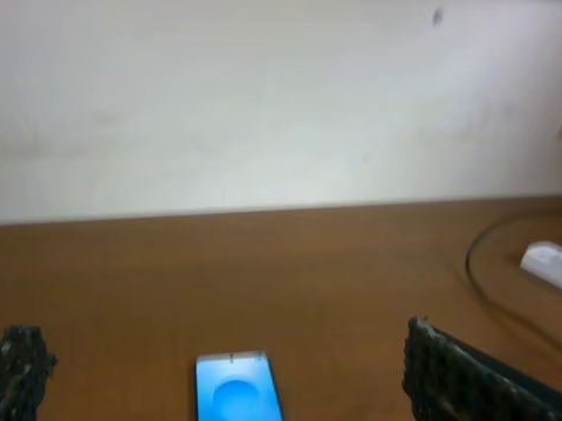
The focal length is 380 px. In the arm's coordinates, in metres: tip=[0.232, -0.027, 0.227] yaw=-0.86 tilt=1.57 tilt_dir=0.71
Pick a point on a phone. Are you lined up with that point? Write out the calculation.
Phone: at (237, 397)
Spot straight below the gripper: below the picture
Offset right in the picture ~ 0.020 m
Offset up in the picture ~ 0.165 m
Picture right, in the arm's axes = (cos(yaw), sin(yaw)) = (cos(-0.86), sin(-0.86)) = (0.652, -0.758)
Picture up, in the arm's axes = (-sin(yaw), cos(yaw)) = (0.758, 0.652)
Move = offset right * picture right + offset up * picture up = 0.020 * (0.652, -0.758) + 0.165 * (0.758, 0.652) = (0.138, 0.092) m
Goal = tip + move = (0.232, -0.027) + (0.138, 0.092) = (0.370, 0.065) m
Distance to move = sqrt(0.138**2 + 0.092**2) = 0.166 m
Lined up (within 0.02 m)? 0.166 >= 0.02, so no
